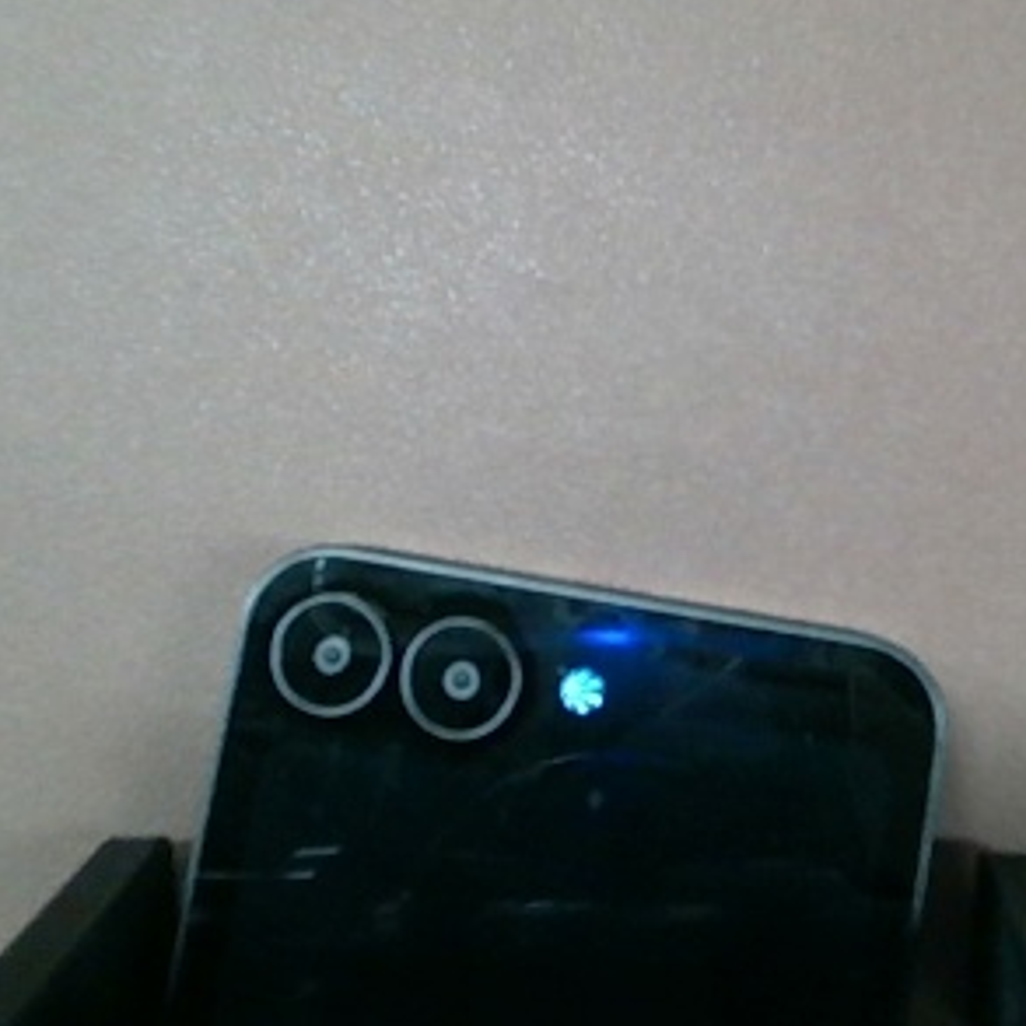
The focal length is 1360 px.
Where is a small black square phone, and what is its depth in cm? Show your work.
Pixel: (562, 863)
Edges: (190, 875), (905, 994)
Apparent span = √((905 − 190)² + (994 − 875)²) = 725 px
Physical span ≈ 7.2 cm
Depth = focal length × physical span / apparent span = 1360 × 7.2 / 725 = 13.5 cm
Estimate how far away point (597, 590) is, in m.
0.148
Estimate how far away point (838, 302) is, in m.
0.156
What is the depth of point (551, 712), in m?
0.136
